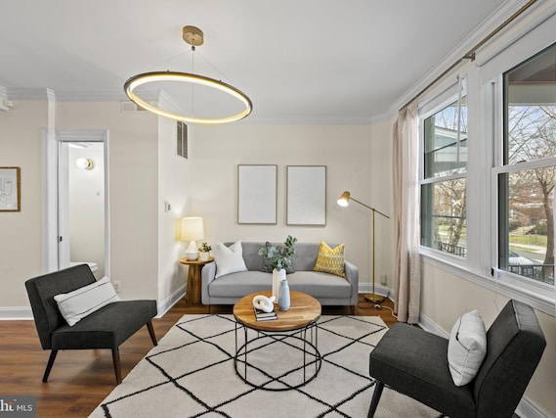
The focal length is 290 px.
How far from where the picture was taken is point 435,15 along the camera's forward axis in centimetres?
204

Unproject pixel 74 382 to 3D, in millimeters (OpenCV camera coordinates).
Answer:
(-1530, 1303, 2212)

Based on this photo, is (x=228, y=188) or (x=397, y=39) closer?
(x=397, y=39)

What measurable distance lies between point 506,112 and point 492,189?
0.59 meters

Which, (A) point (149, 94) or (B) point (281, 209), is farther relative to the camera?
(B) point (281, 209)

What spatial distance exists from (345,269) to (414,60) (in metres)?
2.43

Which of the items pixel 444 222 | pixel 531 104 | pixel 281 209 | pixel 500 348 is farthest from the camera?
pixel 281 209

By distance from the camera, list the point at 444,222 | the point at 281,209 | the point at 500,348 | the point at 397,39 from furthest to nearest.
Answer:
the point at 281,209, the point at 444,222, the point at 397,39, the point at 500,348

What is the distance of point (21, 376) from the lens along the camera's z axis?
2.29 m

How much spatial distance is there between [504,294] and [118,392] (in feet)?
9.21

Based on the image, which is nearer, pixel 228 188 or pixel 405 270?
pixel 405 270

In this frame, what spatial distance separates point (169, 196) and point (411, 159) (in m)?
2.99

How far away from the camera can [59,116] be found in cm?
353

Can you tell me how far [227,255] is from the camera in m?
3.88

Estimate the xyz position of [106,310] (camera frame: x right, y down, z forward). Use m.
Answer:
(-1.43, 0.85, 2.46)

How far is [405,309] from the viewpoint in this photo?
10.8 feet

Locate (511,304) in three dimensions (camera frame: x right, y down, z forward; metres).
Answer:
(1.36, 0.56, 1.68)

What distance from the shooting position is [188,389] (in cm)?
210

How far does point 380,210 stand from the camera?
4302mm

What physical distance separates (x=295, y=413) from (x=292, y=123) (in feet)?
12.0

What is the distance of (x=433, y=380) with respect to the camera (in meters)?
1.55

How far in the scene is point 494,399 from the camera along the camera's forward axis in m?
1.37

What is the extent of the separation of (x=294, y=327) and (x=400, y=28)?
2373 millimetres
